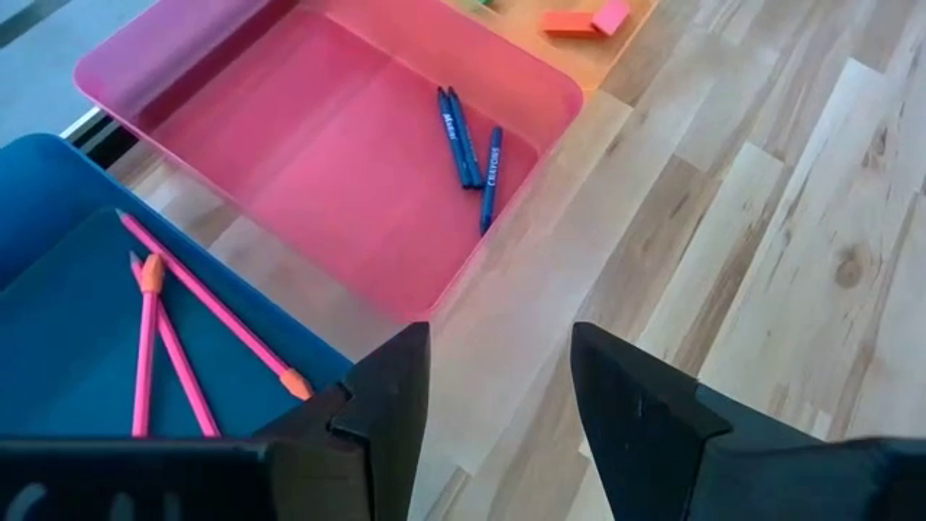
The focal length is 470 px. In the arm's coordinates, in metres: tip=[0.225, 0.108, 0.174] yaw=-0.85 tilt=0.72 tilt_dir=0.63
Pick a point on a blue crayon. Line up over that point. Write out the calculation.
Blue crayon: at (494, 167)
Where the gripper would land: (460, 408)
Error right in the image ≈ 0.022 m
Error up in the image ≈ 0.163 m
Image right, in the arm's axes = (cos(yaw), sin(yaw)) = (cos(-0.85), sin(-0.85)) = (0.660, -0.751)
Image up, in the arm's axes = (-sin(yaw), cos(yaw)) = (0.751, 0.660)
Move = error right · image right + error up · image up = 0.022 · (0.660, -0.751) + 0.163 · (0.751, 0.660) = (0.137, 0.091) m
New position = tip + move = (0.225, 0.108) + (0.137, 0.091) = (0.362, 0.199) m
Length of the move = √(0.137² + 0.091²) = 0.164 m
Lined up already (within 0.02 m)? 0.164 ≥ 0.02, so no
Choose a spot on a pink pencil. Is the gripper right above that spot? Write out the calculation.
Pink pencil: at (165, 327)
Where the gripper would land: (460, 408)
Error right in the image ≈ -0.179 m
Error up in the image ≈ 0.046 m
Image right, in the arm's axes = (cos(yaw), sin(yaw)) = (cos(-0.85), sin(-0.85)) = (0.660, -0.751)
Image up, in the arm's axes = (-sin(yaw), cos(yaw)) = (0.751, 0.660)
Move = error right · image right + error up · image up = -0.179 · (0.660, -0.751) + 0.046 · (0.751, 0.660) = (-0.084, 0.165) m
New position = tip + move = (0.225, 0.108) + (-0.084, 0.165) = (0.141, 0.273) m
Length of the move = √((-0.084)² + 0.165²) = 0.185 m
Lined up (within 0.02 m)? 0.185 ≥ 0.02, so no
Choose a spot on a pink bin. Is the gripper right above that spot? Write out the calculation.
Pink bin: at (278, 89)
Where the gripper would land: (460, 408)
Error right in the image ≈ -0.137 m
Error up in the image ≈ 0.227 m
Image right, in the arm's axes = (cos(yaw), sin(yaw)) = (cos(-0.85), sin(-0.85)) = (0.660, -0.751)
Image up, in the arm's axes = (-sin(yaw), cos(yaw)) = (0.751, 0.660)
Move = error right · image right + error up · image up = -0.137 · (0.660, -0.751) + 0.227 · (0.751, 0.660) = (0.080, 0.253) m
New position = tip + move = (0.225, 0.108) + (0.080, 0.253) = (0.305, 0.361) m
Length of the move = √(0.080² + 0.253²) = 0.265 m
Lined up (within 0.02 m)? 0.265 ≥ 0.02, so no
